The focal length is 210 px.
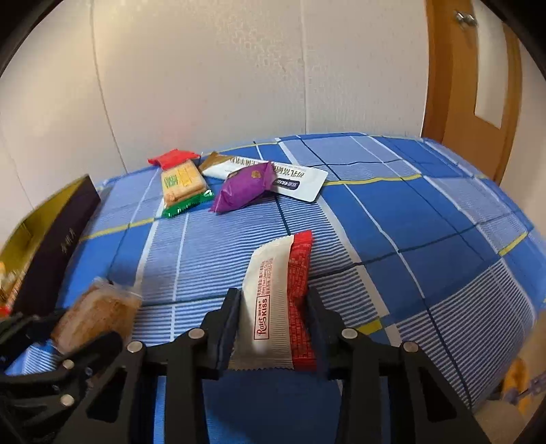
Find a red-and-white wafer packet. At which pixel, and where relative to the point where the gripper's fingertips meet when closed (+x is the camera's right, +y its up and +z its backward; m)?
(273, 307), offset (0.000, 0.001, 0.025)

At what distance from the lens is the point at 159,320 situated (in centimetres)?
12.2

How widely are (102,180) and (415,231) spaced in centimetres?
55.9

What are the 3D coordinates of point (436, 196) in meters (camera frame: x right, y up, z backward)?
(0.205, 0.052, -0.198)

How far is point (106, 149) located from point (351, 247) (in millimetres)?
472

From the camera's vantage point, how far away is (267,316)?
0.10 m

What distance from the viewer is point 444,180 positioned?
22.8cm

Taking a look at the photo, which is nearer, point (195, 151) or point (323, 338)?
point (323, 338)

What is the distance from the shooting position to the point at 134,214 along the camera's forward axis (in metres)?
0.22

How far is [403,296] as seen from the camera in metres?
0.12

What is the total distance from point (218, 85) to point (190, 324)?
1.236 feet

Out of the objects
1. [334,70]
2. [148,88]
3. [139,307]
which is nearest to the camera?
[139,307]

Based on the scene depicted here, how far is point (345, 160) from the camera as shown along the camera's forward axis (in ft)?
0.88

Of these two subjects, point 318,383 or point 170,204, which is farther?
point 170,204

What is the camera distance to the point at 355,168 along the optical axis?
248 mm

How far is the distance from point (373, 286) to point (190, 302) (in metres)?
0.12

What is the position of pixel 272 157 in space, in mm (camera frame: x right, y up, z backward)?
(2, 116, -286)

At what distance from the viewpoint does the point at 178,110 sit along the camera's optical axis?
0.31 metres
